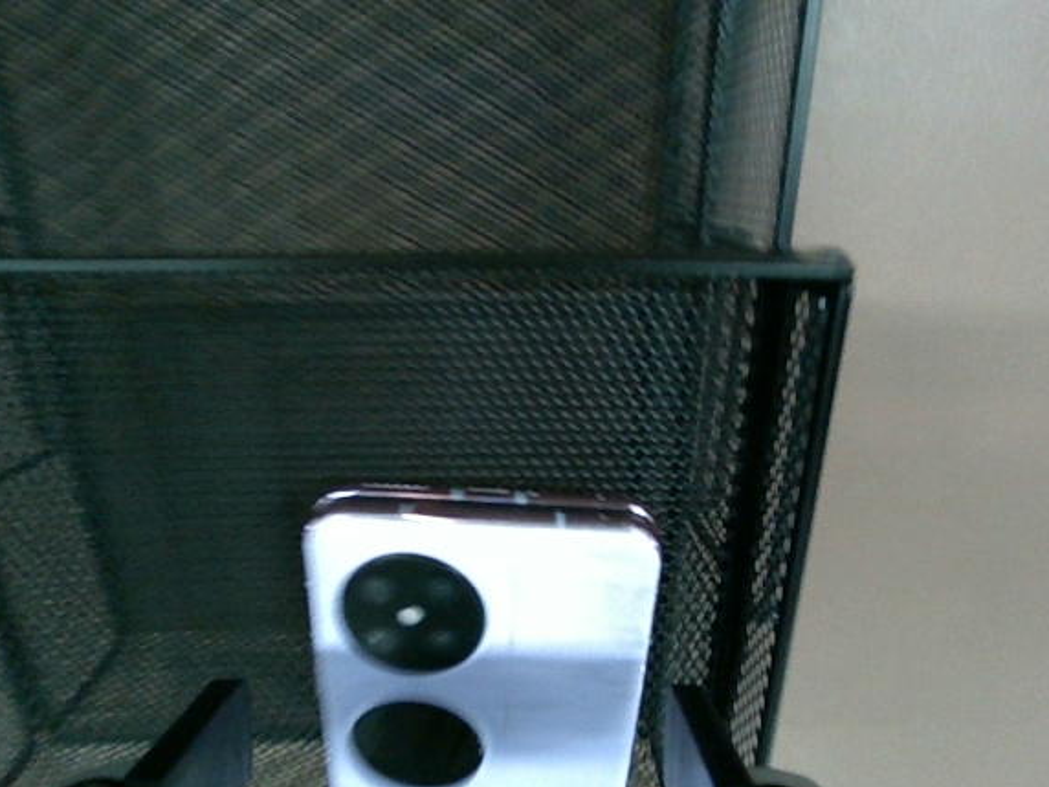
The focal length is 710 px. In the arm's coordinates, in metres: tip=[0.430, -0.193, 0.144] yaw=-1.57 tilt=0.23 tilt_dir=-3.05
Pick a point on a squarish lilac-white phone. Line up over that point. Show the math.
Squarish lilac-white phone: at (485, 661)
Where the gripper would land: (465, 671)
Offset right in the image ≈ 0.005 m
Offset up in the image ≈ 0.003 m
Image right, in the arm's axes = (cos(yaw), sin(yaw)) = (cos(-1.57), sin(-1.57)) = (0.001, -1.000)
Image up, in the arm's axes = (-sin(yaw), cos(yaw)) = (1.000, 0.001)
Move = offset right × image right + offset up × image up = 0.005 × (0.001, -1.000) + 0.003 × (1.000, 0.001) = (0.003, -0.005) m
Target = tip + move = (0.430, -0.193) + (0.003, -0.005) = (0.433, -0.198) m
Distance to move = √(0.003² + (-0.005)²) = 0.006 m
Lined up already (within 0.02 m)? 0.006 < 0.02, so yes
